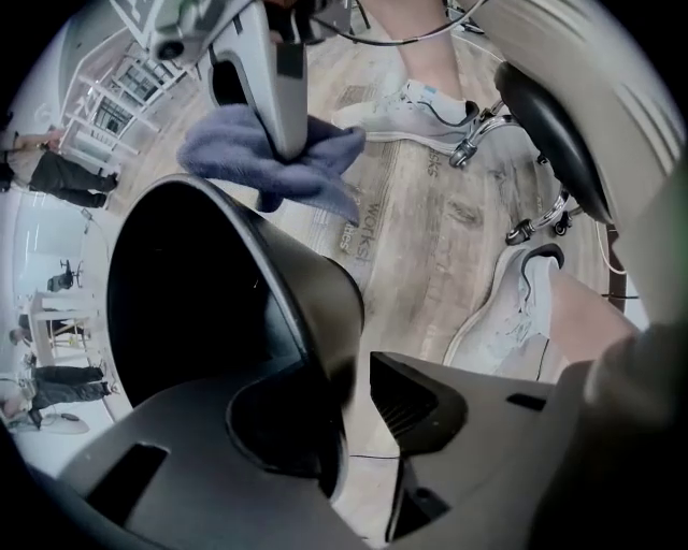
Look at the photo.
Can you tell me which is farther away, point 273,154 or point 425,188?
Point 425,188.
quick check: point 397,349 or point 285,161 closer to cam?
Point 285,161.
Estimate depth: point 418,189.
11.2 inches.
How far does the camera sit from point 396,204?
11.4 inches.
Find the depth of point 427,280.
10.7 inches.
